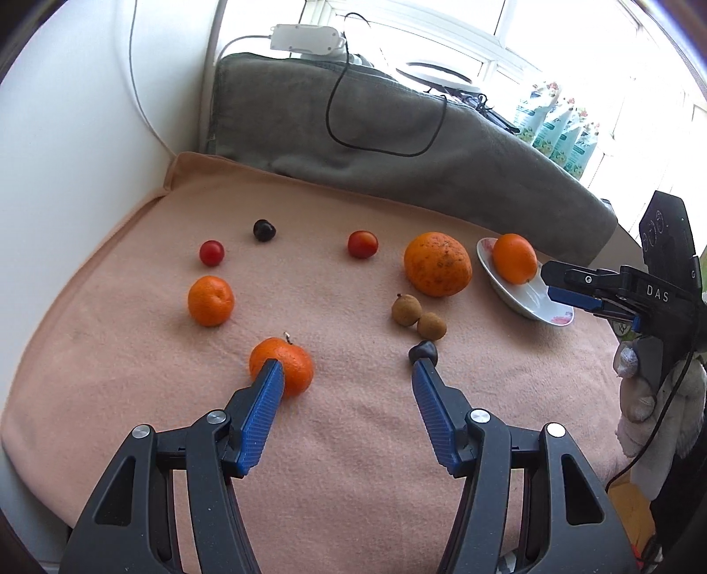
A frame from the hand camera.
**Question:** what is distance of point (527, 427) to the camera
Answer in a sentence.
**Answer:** The depth of point (527, 427) is 183 mm.

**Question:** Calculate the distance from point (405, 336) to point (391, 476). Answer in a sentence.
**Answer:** The distance of point (405, 336) from point (391, 476) is about 123 mm.

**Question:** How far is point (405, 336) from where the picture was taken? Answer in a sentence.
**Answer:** From the lens, point (405, 336) is about 233 mm away.

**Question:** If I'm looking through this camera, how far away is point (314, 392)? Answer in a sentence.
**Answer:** Point (314, 392) lies at roughly 175 mm from the camera.

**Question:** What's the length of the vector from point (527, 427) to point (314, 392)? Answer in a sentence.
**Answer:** The vector from point (527, 427) to point (314, 392) has a length of 190 mm.

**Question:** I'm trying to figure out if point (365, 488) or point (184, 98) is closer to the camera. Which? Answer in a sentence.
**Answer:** In the comparison between point (365, 488) and point (184, 98), the closer to the camera is point (365, 488).

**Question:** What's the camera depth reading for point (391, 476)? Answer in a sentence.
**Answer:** Relative to the camera, point (391, 476) sits at a depth of 140 mm.

